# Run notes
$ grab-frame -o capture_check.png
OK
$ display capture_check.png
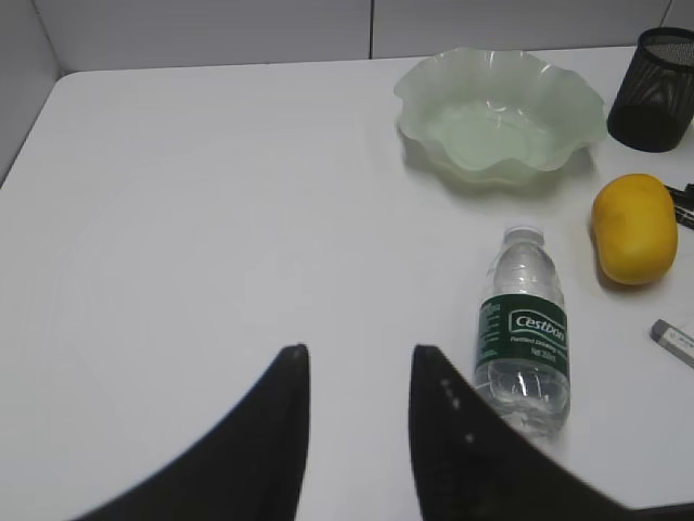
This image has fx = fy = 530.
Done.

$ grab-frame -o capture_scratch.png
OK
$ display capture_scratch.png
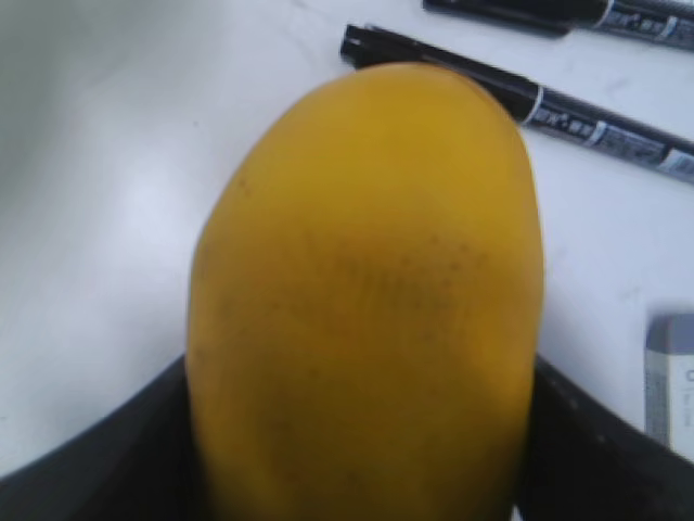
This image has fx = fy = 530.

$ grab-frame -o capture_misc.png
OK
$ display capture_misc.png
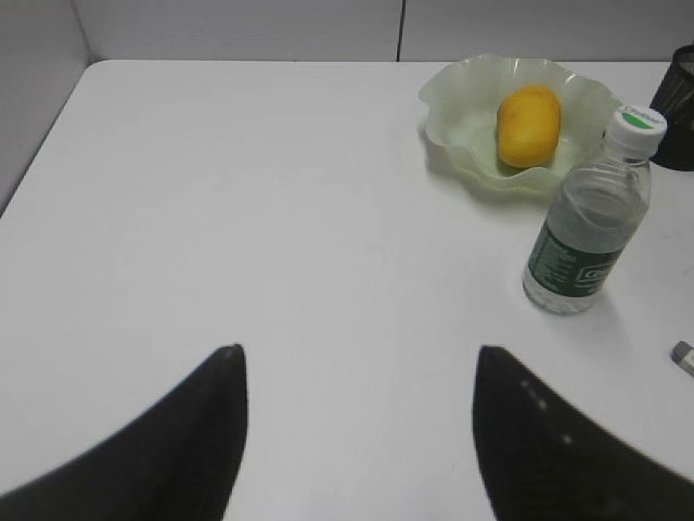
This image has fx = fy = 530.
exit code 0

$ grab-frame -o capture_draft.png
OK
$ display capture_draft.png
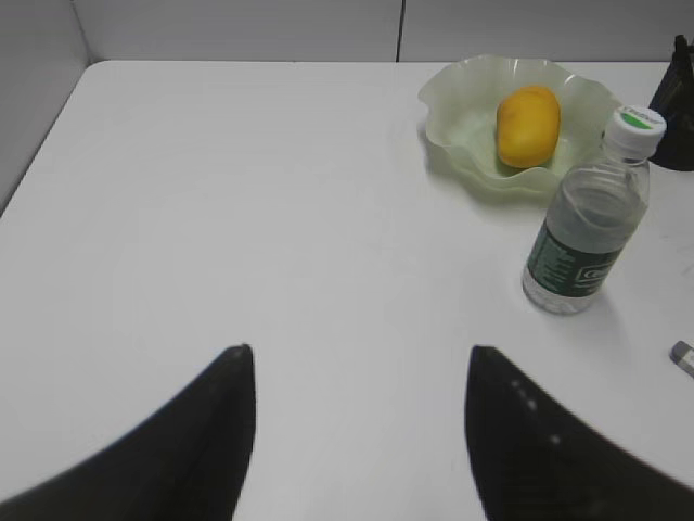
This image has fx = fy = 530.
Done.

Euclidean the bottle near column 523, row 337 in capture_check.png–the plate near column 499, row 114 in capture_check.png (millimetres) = 339
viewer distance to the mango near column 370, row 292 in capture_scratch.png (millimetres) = 76
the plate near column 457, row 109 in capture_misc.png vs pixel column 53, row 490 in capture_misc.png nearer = pixel column 53, row 490 in capture_misc.png
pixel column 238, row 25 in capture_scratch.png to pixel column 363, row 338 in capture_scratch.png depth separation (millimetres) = 52
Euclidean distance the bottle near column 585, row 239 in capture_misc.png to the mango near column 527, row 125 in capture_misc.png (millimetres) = 194
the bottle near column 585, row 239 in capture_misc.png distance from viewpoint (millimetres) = 368
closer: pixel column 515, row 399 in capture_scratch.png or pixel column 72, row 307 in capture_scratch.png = pixel column 515, row 399 in capture_scratch.png
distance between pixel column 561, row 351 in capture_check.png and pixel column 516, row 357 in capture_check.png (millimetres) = 31
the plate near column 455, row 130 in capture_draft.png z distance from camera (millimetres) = 588
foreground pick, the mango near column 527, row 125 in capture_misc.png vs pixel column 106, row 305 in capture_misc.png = pixel column 106, row 305 in capture_misc.png
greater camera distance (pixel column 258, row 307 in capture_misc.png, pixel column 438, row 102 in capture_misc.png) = pixel column 438, row 102 in capture_misc.png
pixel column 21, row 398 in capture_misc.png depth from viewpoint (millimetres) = 366
